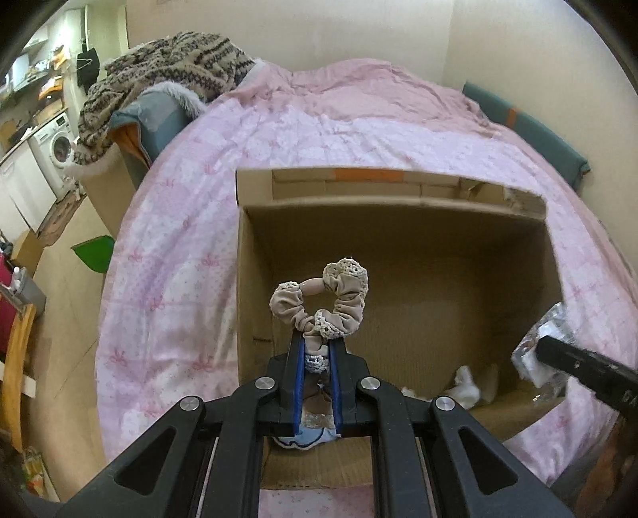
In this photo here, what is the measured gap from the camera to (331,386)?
0.270 ft

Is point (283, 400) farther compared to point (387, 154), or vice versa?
point (387, 154)

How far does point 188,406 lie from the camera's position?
0.206ft

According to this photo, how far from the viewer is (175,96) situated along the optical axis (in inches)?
14.45

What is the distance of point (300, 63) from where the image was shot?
3.476 ft

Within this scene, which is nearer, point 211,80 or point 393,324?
point 393,324

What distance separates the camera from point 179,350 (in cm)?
22.8

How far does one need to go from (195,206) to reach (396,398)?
36.1cm

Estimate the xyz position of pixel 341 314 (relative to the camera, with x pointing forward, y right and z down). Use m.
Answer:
(0.112, 0.012, 0.020)

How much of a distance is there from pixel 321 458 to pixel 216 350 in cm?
15.4

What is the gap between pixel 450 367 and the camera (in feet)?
0.714

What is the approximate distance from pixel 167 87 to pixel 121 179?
0.951 ft

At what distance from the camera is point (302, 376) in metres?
0.086

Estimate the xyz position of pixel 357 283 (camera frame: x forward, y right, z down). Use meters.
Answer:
(0.115, 0.020, 0.006)

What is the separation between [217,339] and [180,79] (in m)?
0.579

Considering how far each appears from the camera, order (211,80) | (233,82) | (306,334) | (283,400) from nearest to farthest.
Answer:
(283,400)
(306,334)
(211,80)
(233,82)

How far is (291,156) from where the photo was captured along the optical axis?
477mm
